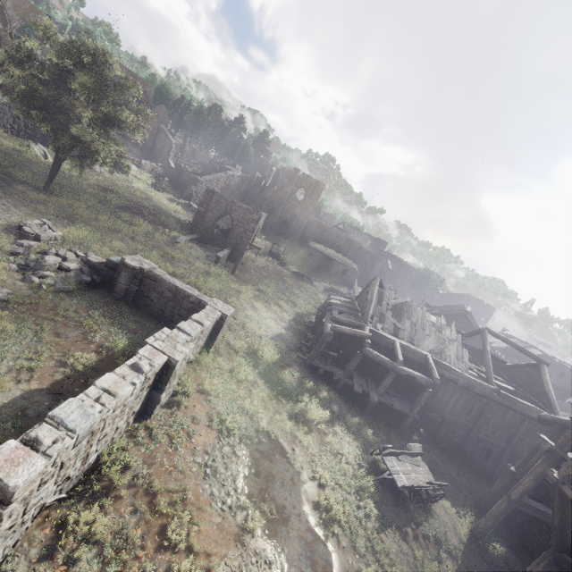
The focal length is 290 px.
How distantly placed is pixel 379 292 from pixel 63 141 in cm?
2319

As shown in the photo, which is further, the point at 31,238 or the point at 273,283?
the point at 273,283

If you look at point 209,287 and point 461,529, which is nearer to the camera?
point 461,529

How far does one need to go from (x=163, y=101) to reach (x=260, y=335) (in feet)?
255

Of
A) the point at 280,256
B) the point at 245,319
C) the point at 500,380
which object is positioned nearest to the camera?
the point at 245,319

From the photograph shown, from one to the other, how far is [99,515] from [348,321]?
16128mm

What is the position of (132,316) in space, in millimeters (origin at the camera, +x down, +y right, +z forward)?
(1475, -7331, 13680)

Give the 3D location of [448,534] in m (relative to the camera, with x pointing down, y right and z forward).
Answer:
(10.52, 6.85, 12.09)

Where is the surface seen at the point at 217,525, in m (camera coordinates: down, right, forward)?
(6.73, -1.92, 8.02)

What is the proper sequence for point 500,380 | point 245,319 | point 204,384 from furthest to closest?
point 500,380, point 245,319, point 204,384

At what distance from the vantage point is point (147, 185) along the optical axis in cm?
3241

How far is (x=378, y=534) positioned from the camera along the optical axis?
10453 mm

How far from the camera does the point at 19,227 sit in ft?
46.8

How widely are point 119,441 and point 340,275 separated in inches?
1438

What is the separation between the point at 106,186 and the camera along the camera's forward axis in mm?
26812

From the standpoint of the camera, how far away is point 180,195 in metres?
40.5

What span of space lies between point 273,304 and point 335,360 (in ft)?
26.4

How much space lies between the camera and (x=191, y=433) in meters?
10.0

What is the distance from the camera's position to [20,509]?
5012mm

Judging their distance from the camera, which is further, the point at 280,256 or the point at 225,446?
the point at 280,256

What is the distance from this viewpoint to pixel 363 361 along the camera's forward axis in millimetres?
19766

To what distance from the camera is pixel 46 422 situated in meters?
5.57

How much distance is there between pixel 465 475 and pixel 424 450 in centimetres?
339
